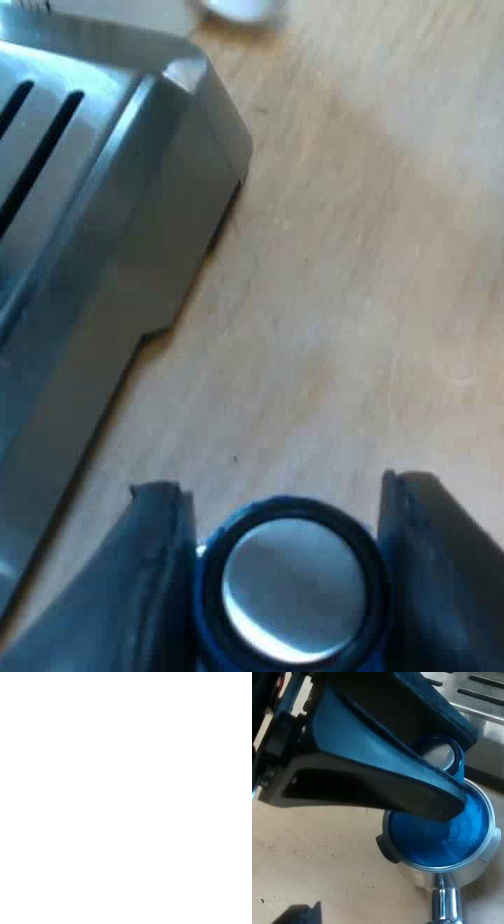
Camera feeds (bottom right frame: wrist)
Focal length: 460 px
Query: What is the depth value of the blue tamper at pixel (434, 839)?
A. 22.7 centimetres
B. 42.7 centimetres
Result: A.
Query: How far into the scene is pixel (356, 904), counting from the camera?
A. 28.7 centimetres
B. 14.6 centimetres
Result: A.
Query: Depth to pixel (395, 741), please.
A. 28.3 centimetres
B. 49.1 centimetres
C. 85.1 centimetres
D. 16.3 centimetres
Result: D.
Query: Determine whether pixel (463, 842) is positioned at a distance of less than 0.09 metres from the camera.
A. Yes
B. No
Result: B.
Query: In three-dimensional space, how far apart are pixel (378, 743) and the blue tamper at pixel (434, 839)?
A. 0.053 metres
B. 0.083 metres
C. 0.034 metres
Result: B.
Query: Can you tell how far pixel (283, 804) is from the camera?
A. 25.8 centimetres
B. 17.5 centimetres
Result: B.
